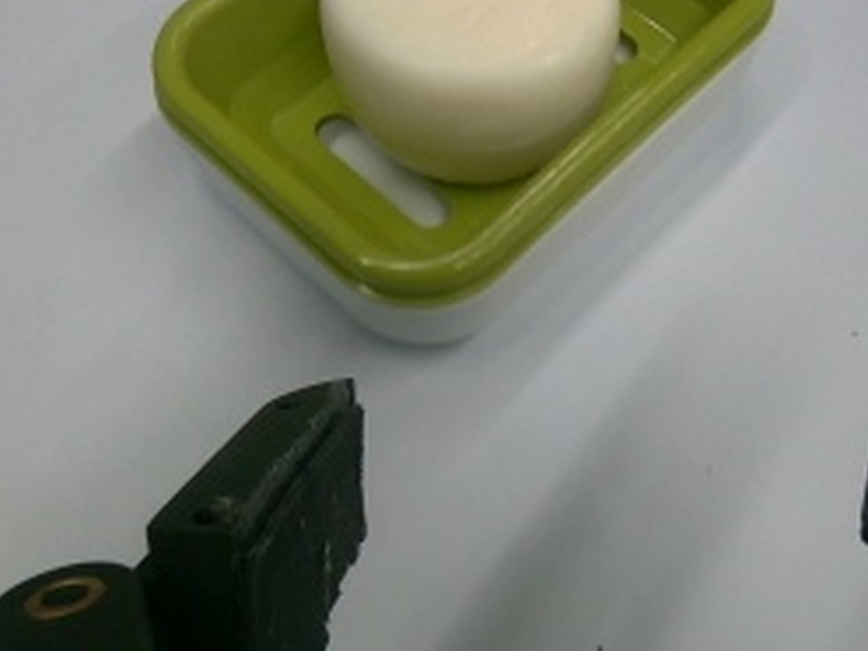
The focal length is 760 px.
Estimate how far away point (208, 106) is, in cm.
15.6
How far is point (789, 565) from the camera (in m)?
0.170
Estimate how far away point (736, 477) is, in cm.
17.6
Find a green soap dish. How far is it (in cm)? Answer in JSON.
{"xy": [418, 271], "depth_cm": 14.6}
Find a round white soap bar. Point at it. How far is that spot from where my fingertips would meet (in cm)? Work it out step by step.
Where the fingertips would meet: pixel (614, 432), depth ≈ 11.4 cm
Round white soap bar: pixel (470, 40), depth ≈ 15.2 cm
Forward = object depth − fingertip depth = 15.2 − 11.4 = 3.8 cm
Right of the fingertips ≈ -2.5 cm
Down from the fingertips ≈ -7.6 cm
Total distance = √(forward² + right² + down²) = √(3.8² + (-2.5)² + (-7.6)²) = 8.9 cm
